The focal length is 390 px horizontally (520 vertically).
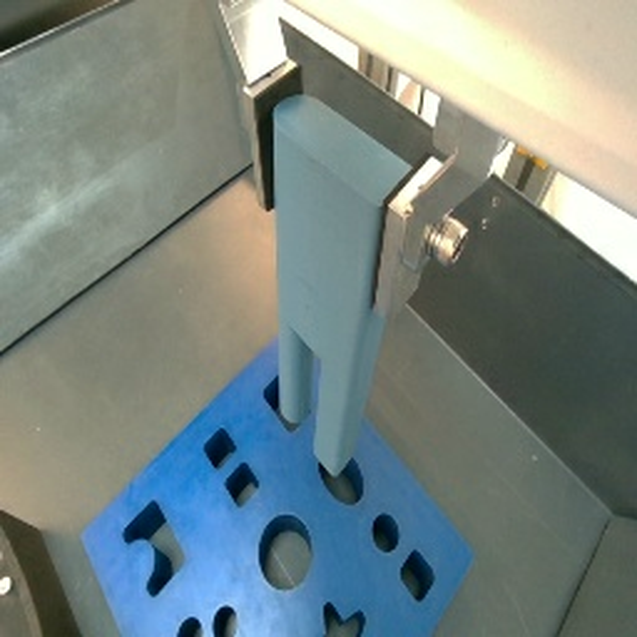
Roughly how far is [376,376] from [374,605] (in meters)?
0.184

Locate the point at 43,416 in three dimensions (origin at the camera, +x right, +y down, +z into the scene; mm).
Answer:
(-288, 80, 413)

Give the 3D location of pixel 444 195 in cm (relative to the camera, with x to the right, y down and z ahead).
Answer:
(3.7, -2.6, 10.9)

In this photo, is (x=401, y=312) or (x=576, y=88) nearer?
(x=576, y=88)

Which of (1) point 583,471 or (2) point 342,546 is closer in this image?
(2) point 342,546

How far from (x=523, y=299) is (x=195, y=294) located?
0.367m

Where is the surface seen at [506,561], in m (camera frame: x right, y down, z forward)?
(0.180, 0.169, 0.355)

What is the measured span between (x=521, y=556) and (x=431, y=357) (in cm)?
17.0

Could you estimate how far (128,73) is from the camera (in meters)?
0.493

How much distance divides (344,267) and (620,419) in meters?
0.345

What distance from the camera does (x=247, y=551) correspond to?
1.026ft

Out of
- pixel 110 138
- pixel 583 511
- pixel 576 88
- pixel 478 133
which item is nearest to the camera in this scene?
pixel 576 88

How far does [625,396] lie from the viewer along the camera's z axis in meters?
0.331

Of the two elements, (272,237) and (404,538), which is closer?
(404,538)

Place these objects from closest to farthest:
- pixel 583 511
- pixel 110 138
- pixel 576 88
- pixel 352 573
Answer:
1. pixel 576 88
2. pixel 352 573
3. pixel 583 511
4. pixel 110 138

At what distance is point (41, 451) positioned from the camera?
39.7cm

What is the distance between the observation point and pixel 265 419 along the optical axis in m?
0.361

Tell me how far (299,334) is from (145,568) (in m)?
0.233

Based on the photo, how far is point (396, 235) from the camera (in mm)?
110

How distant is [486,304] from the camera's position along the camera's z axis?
1.314 feet

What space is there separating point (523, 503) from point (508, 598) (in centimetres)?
6.9

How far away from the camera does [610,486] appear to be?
367 millimetres

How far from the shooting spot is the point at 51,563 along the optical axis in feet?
1.144
